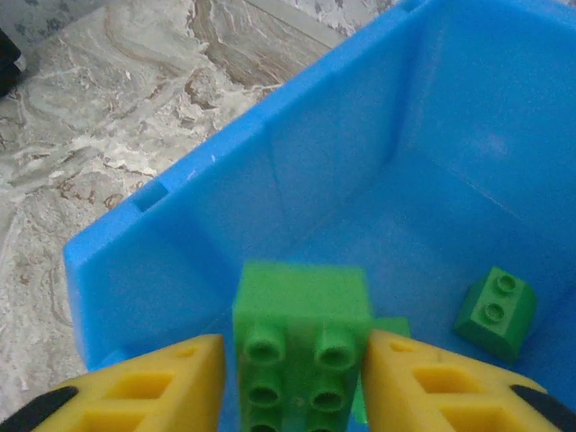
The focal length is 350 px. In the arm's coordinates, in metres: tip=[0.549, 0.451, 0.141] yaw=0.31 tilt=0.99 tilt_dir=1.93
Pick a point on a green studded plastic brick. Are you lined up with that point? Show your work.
Green studded plastic brick: pixel (301, 342)
Going straight down, the gripper lands at: (293, 349)
Gap right in the image ≈ 0.003 m
Gap up in the image ≈ -0.001 m
Image right, in the arm's axes = (cos(yaw), sin(yaw)) = (cos(0.31), sin(0.31)) = (0.952, 0.305)
Image up, in the arm's axes = (-sin(yaw), cos(yaw)) = (-0.305, 0.952)
Move = gap right × image right + gap up × image up = 0.003 × (0.952, 0.305) + (-0.001) × (-0.305, 0.952) = (0.003, 0.000) m
Target = tip + move = (0.549, 0.451) + (0.003, 0.000) = (0.552, 0.451) m
Distance to move = √(0.003² + 0.000²) = 0.003 m
Lined up (within 0.02 m)? 0.003 < 0.02, so yes
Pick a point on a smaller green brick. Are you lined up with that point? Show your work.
Smaller green brick: pixel (495, 310)
Going straight down, the gripper lands at: (293, 349)
Gap right in the image ≈ 0.091 m
Gap up in the image ≈ 0.029 m
Image right, in the arm's axes = (cos(yaw), sin(yaw)) = (cos(0.31), sin(0.31)) = (0.952, 0.305)
Image up, in the arm's axes = (-sin(yaw), cos(yaw)) = (-0.305, 0.952)
Move = gap right × image right + gap up × image up = 0.091 × (0.952, 0.305) + 0.029 × (-0.305, 0.952) = (0.078, 0.055) m
Target = tip + move = (0.549, 0.451) + (0.078, 0.055) = (0.627, 0.506) m
Distance to move = √(0.078² + 0.055²) = 0.095 m
Lined up (within 0.02 m)? 0.095 ≥ 0.02, so no
